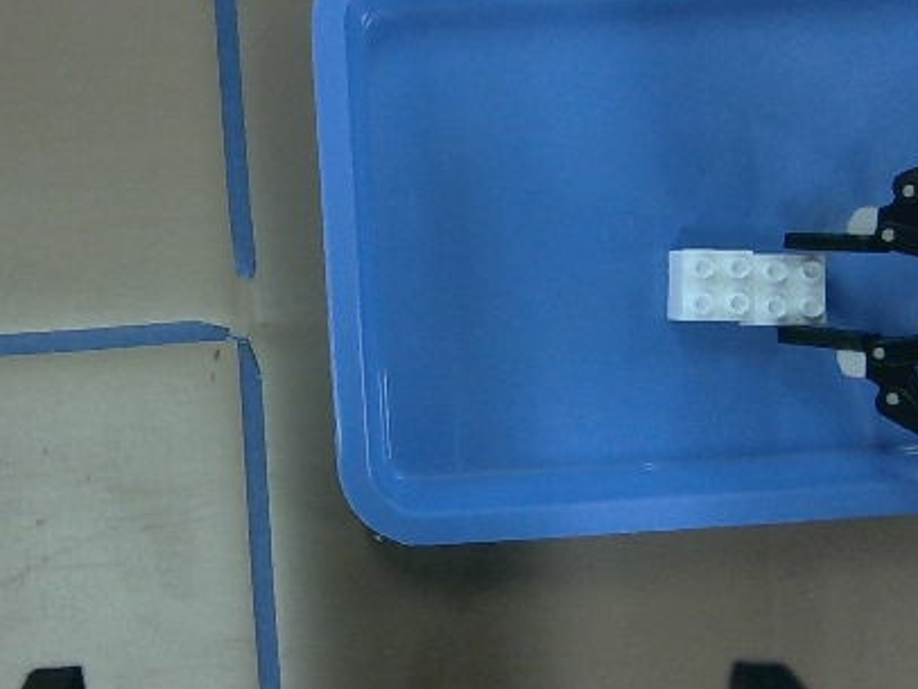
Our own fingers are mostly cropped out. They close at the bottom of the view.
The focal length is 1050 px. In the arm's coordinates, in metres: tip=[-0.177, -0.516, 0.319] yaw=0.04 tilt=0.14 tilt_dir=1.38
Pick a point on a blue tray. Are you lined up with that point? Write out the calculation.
Blue tray: at (559, 105)
Where the gripper would land: (345, 450)
Error right in the image ≈ 0.105 m
Error up in the image ≈ 0.156 m
Image right, in the arm's axes = (cos(yaw), sin(yaw)) = (cos(0.04), sin(0.04)) = (0.999, 0.040)
Image up, in the arm's axes = (-sin(yaw), cos(yaw)) = (-0.040, 0.999)
Move = error right · image right + error up · image up = 0.105 · (0.999, 0.040) + 0.156 · (-0.040, 0.999) = (0.099, 0.160) m
New position = tip + move = (-0.177, -0.516) + (0.099, 0.160) = (-0.078, -0.356) m
Distance to move = √(0.099² + 0.160²) = 0.188 m
Lined up (within 0.02 m)? 0.188 ≥ 0.02, so no
